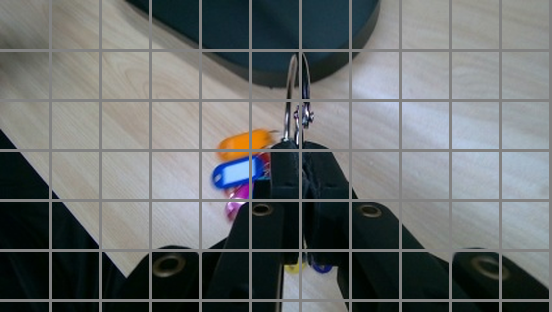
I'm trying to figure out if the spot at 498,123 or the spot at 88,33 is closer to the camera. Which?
spot at 498,123
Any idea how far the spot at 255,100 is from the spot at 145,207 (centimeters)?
13.5
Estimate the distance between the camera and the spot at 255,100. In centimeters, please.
24.4
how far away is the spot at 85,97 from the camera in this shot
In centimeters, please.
29.5
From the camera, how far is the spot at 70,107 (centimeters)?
29.7
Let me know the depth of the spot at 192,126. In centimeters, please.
25.4
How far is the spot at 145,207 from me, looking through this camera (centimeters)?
24.9
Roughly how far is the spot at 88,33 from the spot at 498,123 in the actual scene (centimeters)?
39.9
